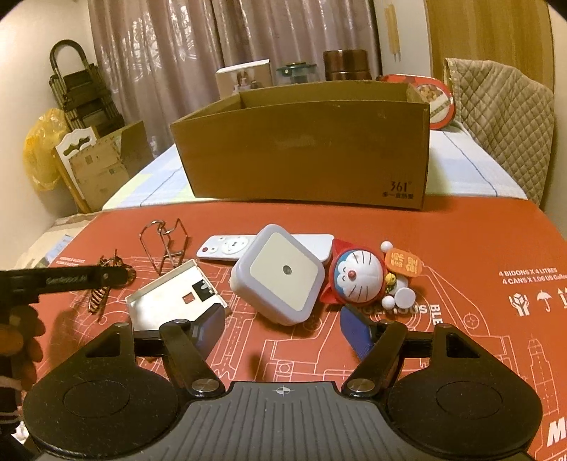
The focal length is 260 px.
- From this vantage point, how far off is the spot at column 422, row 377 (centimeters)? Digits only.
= 5.5
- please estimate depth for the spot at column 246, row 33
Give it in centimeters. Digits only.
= 111.7
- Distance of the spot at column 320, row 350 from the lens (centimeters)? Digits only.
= 17.9
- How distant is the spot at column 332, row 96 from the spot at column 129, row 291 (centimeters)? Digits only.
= 44.1
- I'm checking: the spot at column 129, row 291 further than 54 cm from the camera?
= no
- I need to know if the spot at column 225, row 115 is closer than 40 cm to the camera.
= yes
